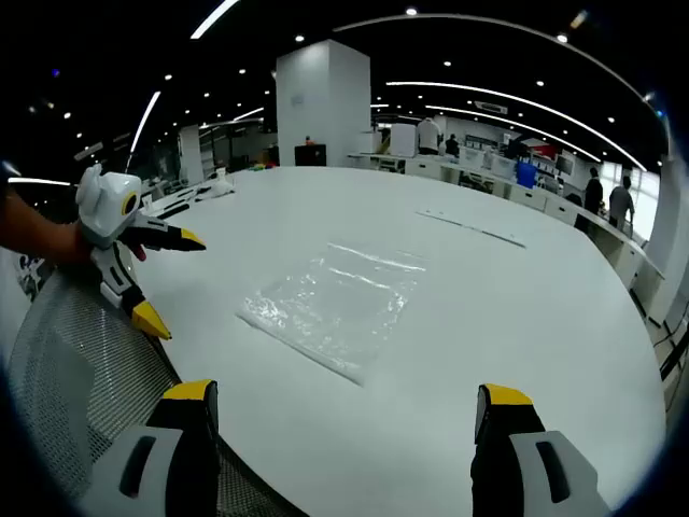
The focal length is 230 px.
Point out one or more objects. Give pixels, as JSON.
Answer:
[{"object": "clear crumpled resealable plastic bag", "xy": [334, 305]}]

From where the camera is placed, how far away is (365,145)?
7.455 ft

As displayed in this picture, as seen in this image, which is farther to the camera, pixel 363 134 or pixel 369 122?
pixel 369 122

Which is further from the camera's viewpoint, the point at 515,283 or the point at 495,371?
the point at 515,283

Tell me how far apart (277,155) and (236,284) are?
9.696 feet

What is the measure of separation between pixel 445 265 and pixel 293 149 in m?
2.661

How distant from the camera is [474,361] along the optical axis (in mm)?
188

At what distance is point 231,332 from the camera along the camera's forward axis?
0.223 metres

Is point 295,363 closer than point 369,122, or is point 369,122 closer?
point 295,363

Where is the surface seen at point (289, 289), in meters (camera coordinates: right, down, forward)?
(-0.072, 0.020, 0.287)

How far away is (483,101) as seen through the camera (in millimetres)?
3321

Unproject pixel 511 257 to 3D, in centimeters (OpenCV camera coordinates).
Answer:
(33.0, -3.2, 36.3)

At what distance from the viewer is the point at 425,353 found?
0.202 meters

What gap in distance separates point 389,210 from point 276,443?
53.7 centimetres

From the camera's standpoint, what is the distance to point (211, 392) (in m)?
0.082

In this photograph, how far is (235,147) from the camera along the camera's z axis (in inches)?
169.53

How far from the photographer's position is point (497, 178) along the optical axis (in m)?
1.732

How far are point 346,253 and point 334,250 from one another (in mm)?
23
